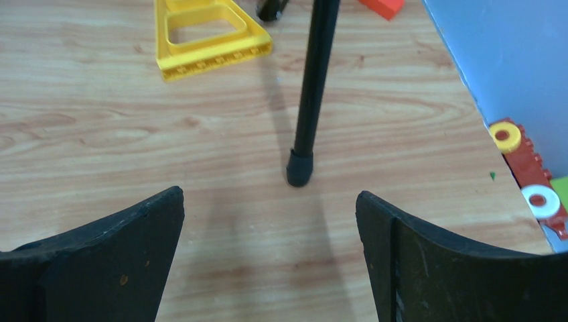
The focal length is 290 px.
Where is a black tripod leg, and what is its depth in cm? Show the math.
Position in the image: (315, 80)
Edge pixels: (301, 91), (322, 94)
Apparent size = sqrt((322 - 301)**2 + (94 - 91)**2) = 21 px
Physical size ~ 1.2 cm
Distance = focal length * physical size / apparent size = 290 * 1.2 / 21 = 16.6 cm
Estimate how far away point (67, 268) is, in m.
0.07
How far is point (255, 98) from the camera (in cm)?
23.7
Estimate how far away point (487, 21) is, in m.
0.31
